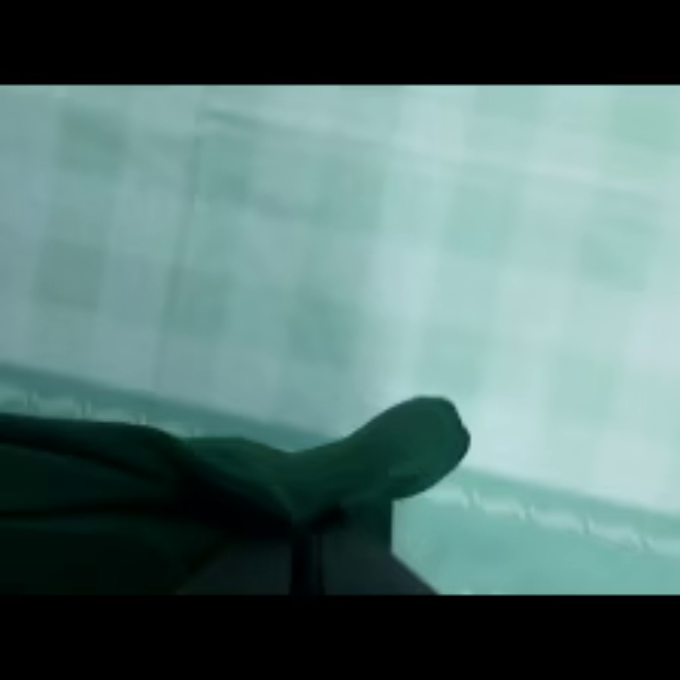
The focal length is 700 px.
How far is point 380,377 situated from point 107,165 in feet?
0.68

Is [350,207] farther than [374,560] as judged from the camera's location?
Yes

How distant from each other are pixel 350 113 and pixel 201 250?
11.9 cm

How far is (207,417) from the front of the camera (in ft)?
1.42

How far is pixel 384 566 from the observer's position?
5.67 inches

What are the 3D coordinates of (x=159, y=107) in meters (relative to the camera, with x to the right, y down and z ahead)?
(-0.080, -0.161, 0.412)

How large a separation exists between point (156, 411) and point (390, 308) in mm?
157

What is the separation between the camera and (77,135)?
16.37 inches

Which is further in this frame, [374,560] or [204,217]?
[204,217]

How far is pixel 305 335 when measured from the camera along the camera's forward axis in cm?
42.3

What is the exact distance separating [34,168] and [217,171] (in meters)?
0.11

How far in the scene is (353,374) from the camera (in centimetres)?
42.4

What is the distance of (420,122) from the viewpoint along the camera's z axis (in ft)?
1.33

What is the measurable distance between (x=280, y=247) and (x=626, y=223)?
203mm

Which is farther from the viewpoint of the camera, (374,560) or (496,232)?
(496,232)

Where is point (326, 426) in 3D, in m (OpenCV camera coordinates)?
(0.019, 0.029, 0.428)

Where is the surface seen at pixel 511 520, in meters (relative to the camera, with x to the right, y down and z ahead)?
(0.132, 0.087, 0.425)

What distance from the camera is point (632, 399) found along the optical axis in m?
0.41

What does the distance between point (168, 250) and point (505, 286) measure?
203 millimetres

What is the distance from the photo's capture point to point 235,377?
0.43 meters

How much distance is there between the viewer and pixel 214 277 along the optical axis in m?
0.42
